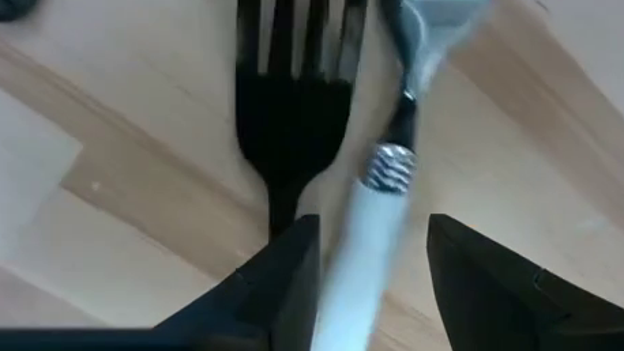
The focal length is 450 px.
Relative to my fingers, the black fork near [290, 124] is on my left.
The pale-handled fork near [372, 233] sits 0.4 cm from the gripper's fingertips.
